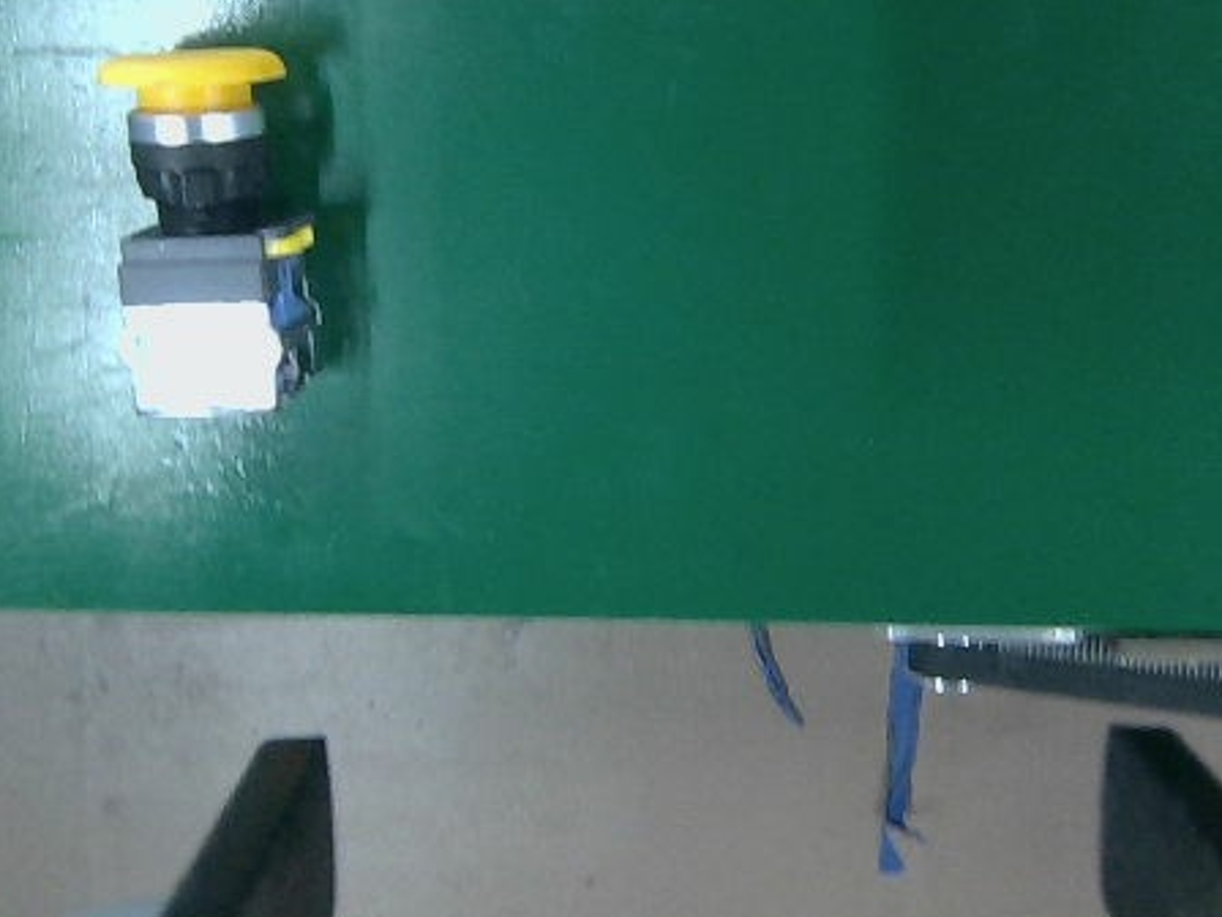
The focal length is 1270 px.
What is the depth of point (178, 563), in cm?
31.2
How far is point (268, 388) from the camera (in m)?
0.277
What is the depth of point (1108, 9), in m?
0.283
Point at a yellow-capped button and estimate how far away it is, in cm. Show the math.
Position in the image: (189, 77)
Opposite edges: (108, 86), (285, 75)
Size in the image = sqrt((285 - 108)^2 + (86 - 75)^2) = 177 px
Physical size ≈ 3.8 cm
Distance = focal length * physical size / size in the image = 1270 * 3.8 / 177 = 27.3 cm
